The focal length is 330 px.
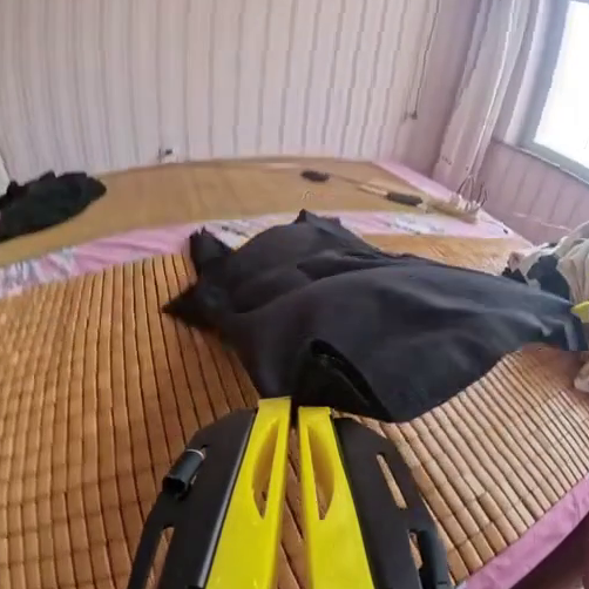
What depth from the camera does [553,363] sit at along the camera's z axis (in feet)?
2.089

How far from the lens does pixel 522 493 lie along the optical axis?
0.358 metres

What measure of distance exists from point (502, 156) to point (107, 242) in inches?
94.18

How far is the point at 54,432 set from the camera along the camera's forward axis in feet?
1.253

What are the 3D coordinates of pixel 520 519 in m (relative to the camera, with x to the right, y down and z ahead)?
(0.328, 0.291, 0.323)

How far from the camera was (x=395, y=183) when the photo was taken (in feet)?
5.722

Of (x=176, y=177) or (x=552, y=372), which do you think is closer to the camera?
(x=552, y=372)

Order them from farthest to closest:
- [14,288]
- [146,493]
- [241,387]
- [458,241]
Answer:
[458,241], [14,288], [241,387], [146,493]

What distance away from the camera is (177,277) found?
73.8cm

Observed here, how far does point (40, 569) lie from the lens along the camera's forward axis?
0.720 ft

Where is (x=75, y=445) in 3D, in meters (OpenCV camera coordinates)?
(-0.310, 0.185, 0.367)

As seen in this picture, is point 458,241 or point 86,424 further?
point 458,241

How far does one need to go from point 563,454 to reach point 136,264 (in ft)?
3.296

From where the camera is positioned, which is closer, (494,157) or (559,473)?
(559,473)

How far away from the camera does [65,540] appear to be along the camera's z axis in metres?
0.256

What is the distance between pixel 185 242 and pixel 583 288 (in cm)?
101.7

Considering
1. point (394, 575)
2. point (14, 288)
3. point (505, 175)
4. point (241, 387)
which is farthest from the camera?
point (505, 175)

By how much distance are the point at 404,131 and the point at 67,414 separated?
244.3 cm

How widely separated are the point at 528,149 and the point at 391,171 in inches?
42.42

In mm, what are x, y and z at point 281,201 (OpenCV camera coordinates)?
(-50, -349, 1244)

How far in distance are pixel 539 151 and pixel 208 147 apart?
6.926ft

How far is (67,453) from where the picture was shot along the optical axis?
0.358 meters

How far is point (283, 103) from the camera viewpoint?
1839 millimetres
